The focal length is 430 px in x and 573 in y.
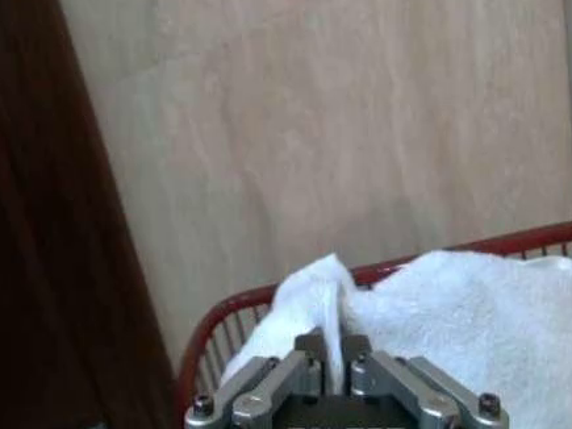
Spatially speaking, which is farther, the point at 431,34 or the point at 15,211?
the point at 15,211

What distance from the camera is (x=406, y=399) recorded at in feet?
0.445

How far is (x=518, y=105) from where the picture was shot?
0.422 m

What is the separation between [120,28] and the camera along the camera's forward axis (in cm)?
44.7

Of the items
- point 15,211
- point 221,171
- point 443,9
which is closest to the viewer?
point 443,9

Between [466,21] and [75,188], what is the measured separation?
0.427 meters

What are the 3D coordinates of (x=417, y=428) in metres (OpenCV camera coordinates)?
(0.040, 0.049, 0.128)

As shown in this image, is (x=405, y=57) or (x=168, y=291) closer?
(x=405, y=57)

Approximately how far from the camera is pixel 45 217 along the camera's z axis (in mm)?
610

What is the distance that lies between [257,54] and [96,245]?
9.25 inches

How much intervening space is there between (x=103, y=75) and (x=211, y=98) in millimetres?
116

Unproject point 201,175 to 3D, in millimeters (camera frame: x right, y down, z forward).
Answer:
(-91, -31, 472)

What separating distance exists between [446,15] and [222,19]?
0.731 ft

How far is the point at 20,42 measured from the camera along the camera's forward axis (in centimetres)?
45.2

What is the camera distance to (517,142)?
0.430 meters

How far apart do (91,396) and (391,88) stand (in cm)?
55.6

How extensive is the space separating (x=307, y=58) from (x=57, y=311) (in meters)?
0.467

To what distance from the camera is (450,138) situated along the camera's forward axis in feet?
1.429

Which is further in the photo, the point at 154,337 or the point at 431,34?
the point at 154,337

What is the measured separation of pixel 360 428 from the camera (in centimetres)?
12.9

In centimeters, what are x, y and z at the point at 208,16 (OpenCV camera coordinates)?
(-7.8, -15.0, 43.5)

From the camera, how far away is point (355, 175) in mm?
454

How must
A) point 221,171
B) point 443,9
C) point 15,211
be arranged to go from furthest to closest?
point 15,211 → point 221,171 → point 443,9
